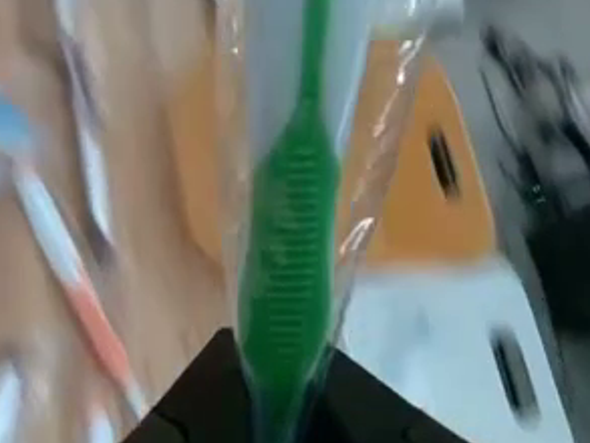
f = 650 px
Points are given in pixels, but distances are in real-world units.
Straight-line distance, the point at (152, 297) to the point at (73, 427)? Around 7.7 cm.
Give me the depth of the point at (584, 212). Around 284.9 cm.
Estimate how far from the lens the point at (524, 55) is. Around 363.6 cm.
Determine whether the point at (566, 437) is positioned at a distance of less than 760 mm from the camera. Yep.
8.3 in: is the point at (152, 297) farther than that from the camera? Yep.
